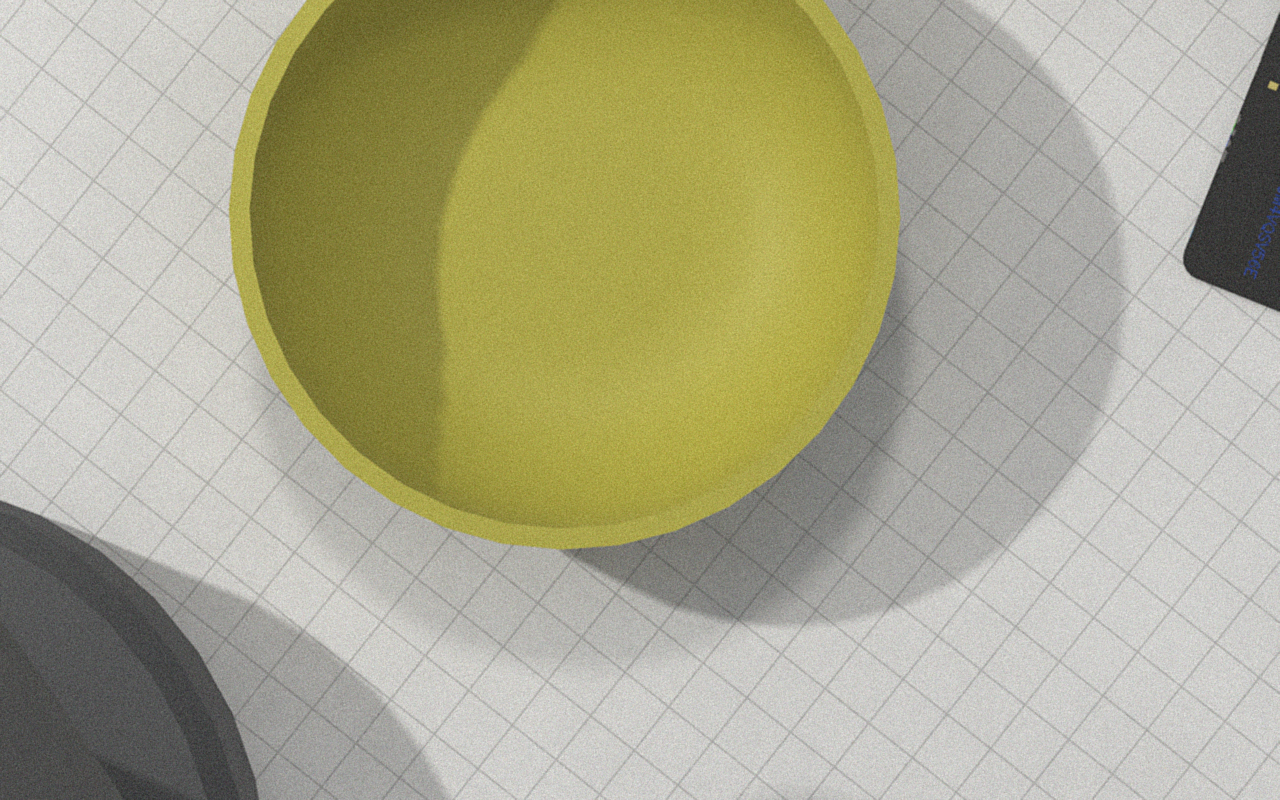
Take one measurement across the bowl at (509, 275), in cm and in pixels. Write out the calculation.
Real span ≈ 9.5 cm
Opposite edges: (235, 275), (894, 275)
Apparent span = 894 - 235 = 659 px
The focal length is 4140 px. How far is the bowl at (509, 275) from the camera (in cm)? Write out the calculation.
Depth = focal length * real span / apparent span = 4140 * 9.5 / 659 = 59.7 cm
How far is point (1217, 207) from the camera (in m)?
0.62
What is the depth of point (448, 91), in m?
0.62
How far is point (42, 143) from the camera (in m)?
0.62
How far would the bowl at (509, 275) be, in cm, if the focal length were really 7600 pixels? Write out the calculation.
Depth = focal length * real span / apparent span = 7600 * 9.5 / 659 = 109.6 cm
